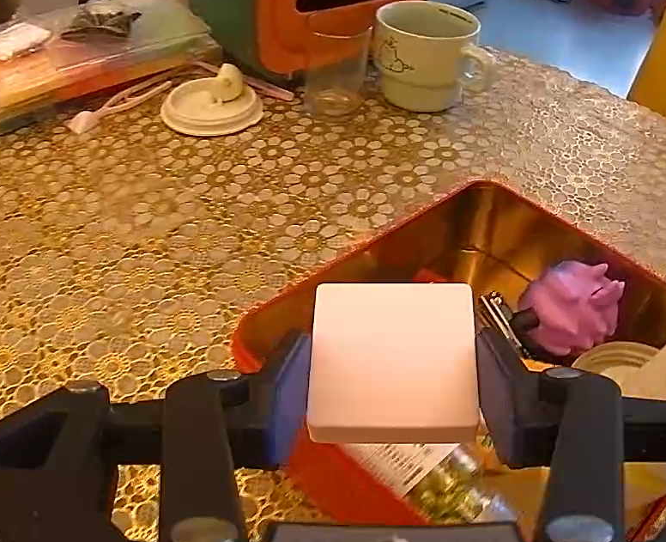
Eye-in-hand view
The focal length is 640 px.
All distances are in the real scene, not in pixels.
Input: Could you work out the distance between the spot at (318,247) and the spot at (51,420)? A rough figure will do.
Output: approx 13 in
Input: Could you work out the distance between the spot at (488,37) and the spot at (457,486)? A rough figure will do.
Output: approx 81 in
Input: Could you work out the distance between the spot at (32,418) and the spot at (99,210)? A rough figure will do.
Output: approx 14 in
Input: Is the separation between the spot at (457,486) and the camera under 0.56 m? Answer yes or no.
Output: Yes.
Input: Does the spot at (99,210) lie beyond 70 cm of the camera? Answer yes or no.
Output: No.
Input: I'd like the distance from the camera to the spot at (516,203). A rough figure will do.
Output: Looks like 14 in.
